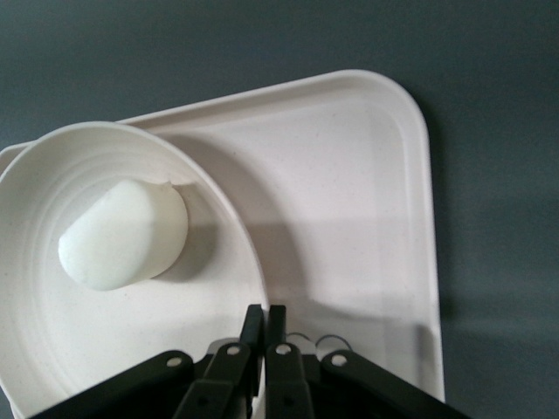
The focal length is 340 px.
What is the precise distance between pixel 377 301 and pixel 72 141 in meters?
0.174

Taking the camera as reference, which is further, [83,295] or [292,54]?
[83,295]

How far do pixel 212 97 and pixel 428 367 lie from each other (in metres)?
0.169

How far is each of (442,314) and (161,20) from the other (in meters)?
0.214

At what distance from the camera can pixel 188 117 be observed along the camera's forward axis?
18.5cm

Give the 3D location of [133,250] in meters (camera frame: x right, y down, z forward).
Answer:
(-0.066, 0.018, 0.150)

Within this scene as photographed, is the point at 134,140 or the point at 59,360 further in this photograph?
the point at 59,360

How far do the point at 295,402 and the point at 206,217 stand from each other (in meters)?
0.110

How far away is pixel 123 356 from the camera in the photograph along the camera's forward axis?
204mm

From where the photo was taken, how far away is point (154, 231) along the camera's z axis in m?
0.152

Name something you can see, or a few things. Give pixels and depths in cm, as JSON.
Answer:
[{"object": "bun", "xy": [122, 235], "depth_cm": 15.1}, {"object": "tray", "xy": [358, 218], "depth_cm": 15.3}, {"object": "plate", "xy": [131, 358], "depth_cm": 20.2}]

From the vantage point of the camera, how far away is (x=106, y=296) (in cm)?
20.5

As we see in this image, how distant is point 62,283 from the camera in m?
0.215

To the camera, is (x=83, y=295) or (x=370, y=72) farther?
(x=83, y=295)

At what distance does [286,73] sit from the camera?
166 millimetres

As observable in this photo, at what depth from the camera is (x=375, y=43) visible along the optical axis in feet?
0.491

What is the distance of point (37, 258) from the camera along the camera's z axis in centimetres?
21.4

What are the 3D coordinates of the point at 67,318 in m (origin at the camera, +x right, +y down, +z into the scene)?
(-0.139, 0.070, 0.217)
